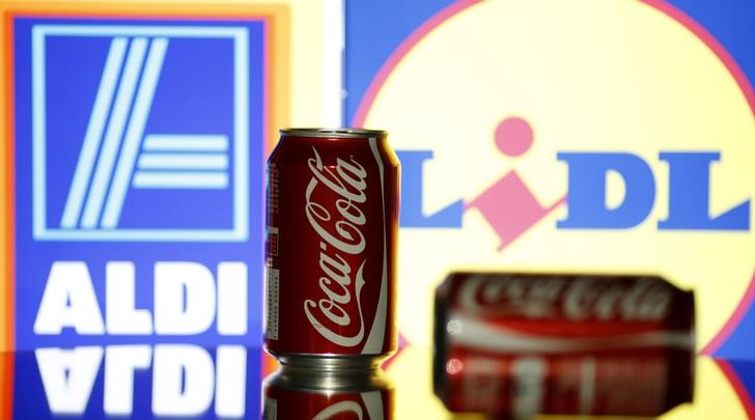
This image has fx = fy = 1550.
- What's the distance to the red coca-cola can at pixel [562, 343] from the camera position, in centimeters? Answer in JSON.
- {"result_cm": 71.1}
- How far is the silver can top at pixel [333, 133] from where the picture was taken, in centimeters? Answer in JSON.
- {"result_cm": 77.5}
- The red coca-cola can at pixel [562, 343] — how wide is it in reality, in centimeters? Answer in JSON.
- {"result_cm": 6.3}
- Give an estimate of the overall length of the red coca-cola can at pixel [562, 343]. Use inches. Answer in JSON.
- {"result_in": 4.6}
